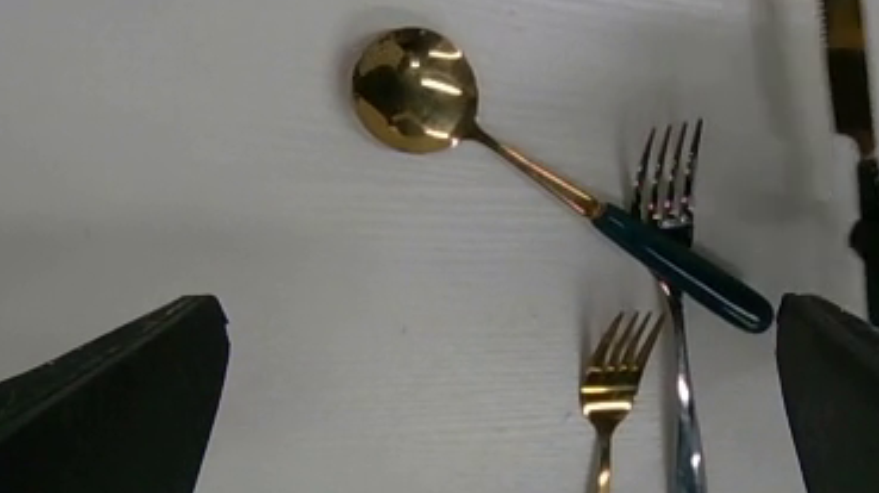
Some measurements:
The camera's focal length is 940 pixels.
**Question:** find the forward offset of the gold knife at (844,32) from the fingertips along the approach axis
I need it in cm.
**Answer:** About 17.0 centimetres.

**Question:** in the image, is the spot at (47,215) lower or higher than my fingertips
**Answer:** In the image, the spot at (47,215) appears higher than the fingertips.

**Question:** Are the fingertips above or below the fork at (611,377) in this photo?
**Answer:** The fingertips appear above the fork at (611,377) in the photo.

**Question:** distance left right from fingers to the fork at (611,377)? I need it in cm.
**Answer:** That's 3.7 centimetres to the right.

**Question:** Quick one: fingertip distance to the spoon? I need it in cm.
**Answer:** Around 16.2 centimetres, I'd say.

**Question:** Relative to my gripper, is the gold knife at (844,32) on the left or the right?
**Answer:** That's right.

